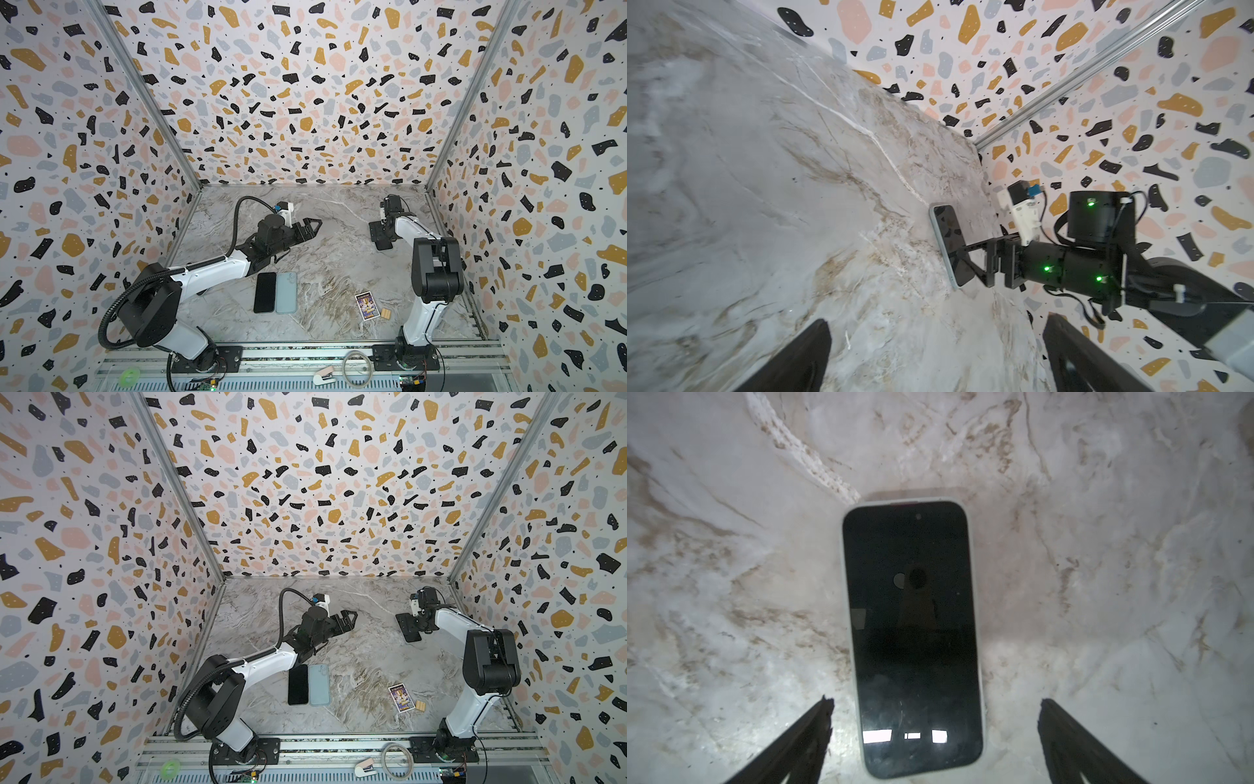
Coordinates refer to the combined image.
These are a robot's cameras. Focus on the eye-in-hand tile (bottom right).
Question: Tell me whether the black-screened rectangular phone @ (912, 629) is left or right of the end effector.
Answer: Left.

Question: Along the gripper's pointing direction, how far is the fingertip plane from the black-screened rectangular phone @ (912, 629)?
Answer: Approx. 4.1 centimetres.

